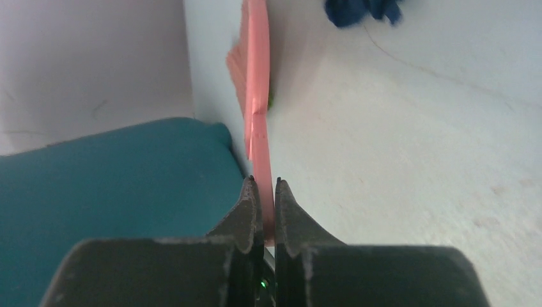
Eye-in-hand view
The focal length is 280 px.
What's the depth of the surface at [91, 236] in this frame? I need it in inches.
9.2 inches

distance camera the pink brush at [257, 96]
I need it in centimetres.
16.9 centimetres

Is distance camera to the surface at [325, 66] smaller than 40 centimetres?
yes

